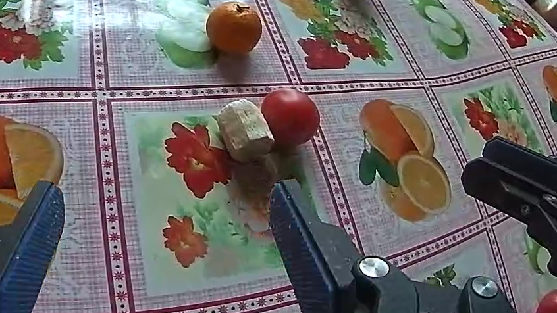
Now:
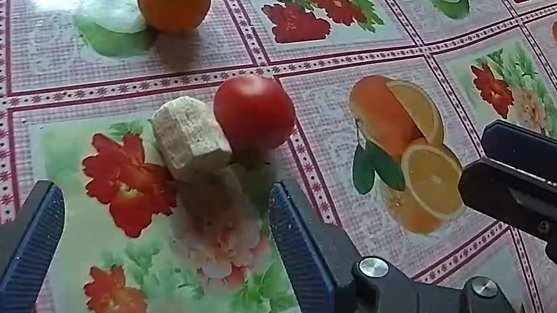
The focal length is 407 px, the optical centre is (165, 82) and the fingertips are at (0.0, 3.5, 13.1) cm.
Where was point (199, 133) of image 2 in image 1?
[253, 124]
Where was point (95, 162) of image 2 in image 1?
[173, 142]
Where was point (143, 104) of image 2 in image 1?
[209, 105]
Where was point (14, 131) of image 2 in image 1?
[112, 115]
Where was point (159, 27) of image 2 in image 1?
[223, 49]
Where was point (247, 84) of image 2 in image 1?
[287, 95]
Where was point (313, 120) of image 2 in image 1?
[331, 127]
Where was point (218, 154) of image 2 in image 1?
[266, 141]
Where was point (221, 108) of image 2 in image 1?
[266, 112]
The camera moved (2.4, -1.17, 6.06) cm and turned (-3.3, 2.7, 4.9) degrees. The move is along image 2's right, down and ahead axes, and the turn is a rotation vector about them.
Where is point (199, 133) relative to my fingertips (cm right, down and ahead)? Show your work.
In image 1: (253, 124)
Lens distortion: small
With the camera's turn undone = (253, 124) rotated by (3.3, -2.7, -4.9) degrees = (235, 93)
Parallax in y = 93 - 133 = -40 px
Pixels from centre = 93 - 82 = 11 px
Depth = (focal length * move down - pixels from centre * move ahead) / parallax = (407 * (-1.17) - 11 * 6.06) / (-40) = (-476.19 - 66.66) / (-40) = -542.85 / (-40) = 13.6 cm
Right of the camera = (x - centre x) * depth / focal length = (199 - 165) * 13.6 / 407 = 1.1 cm
Down from the camera = (y - centre y) * depth / focal length = (133 - 82) * 13.6 / 407 = 1.7 cm
From the fingertips = (right, down, depth) - fingertips = (1.1, 1.7, 13.6) - (0.0, 3.5, 13.1) = (1.1, -1.8, 0.5) cm
Is that point where the fingertips would close? maybe
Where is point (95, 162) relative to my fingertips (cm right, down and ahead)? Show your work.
In image 1: (173, 142)
Lens distortion: small
With the camera's turn undone = (173, 142) rotated by (3.3, -2.7, -4.9) degrees = (158, 118)
Parallax in x = 158 - 95 = 63 px
Pixels from centre = 158 - 165 = -7 px
Depth = (focal length * move right - pixels from centre * move ahead) / parallax = (407 * 2.4 - (-7) * 6.06) / 63 = (976.8 - (-42.42)) / 63 = 1019.22 / 63 = 16.2 cm
Right of the camera ≈ -2.9 cm
Down from the camera ≈ 3.3 cm
From the fingertips = (right, down, depth) - fingertips = (-2.9, 3.3, 16.2) - (0.0, 3.5, 13.1) = (-2.9, -0.2, 3.1) cm
Is that point where the fingertips would close? no
